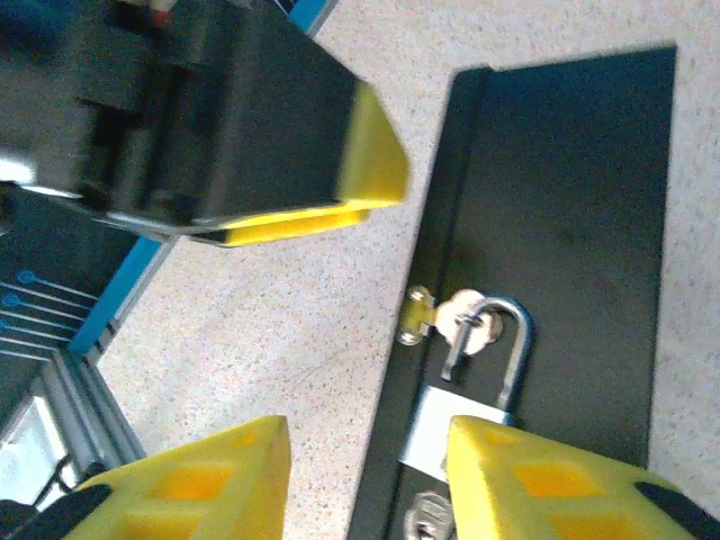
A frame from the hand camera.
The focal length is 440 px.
From the camera's perspective, if the gripper moves sideways to knock the shackle at column 520, row 350 aside, is the gripper side farthest from the shackle at column 520, row 350 its left or right? left
Which way should the shackle at column 520, row 350 slide to reach the nearer side edge of the photo, left or right? right
